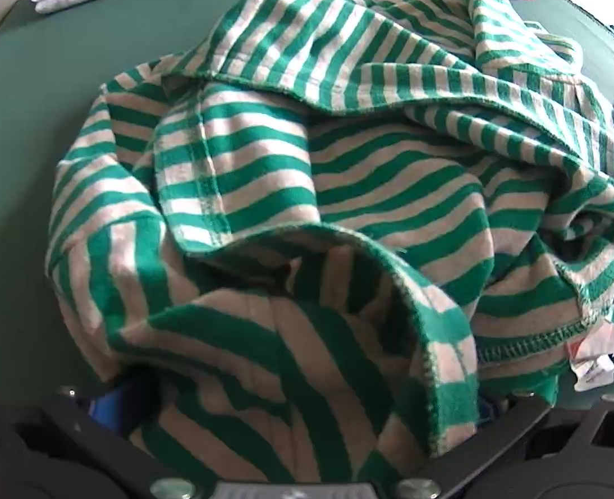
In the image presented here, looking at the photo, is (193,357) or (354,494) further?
(193,357)

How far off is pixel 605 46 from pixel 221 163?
497 mm

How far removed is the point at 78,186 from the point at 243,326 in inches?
4.19

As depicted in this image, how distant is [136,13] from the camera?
1.096 feet

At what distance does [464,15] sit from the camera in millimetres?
276

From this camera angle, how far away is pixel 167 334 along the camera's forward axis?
0.371ft

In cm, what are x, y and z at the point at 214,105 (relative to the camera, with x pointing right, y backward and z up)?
(-4.2, -18.3, 6.7)

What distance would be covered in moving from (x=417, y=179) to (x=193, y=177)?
93 mm

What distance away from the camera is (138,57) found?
281 millimetres

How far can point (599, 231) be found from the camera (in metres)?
0.154

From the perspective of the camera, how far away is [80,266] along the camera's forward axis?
0.136 meters

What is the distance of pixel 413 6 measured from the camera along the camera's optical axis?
286 mm

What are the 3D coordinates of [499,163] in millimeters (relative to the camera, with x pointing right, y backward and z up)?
(86, -171, 39)

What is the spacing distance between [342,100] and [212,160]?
0.241ft

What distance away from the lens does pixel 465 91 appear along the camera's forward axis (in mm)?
188

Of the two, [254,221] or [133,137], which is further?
[133,137]

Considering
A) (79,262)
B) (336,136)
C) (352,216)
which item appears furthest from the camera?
(336,136)

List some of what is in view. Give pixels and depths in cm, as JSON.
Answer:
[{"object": "green-and-cream striped garment", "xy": [341, 185], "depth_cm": 18.2}, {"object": "green table", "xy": [4, 129], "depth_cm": 23.8}]
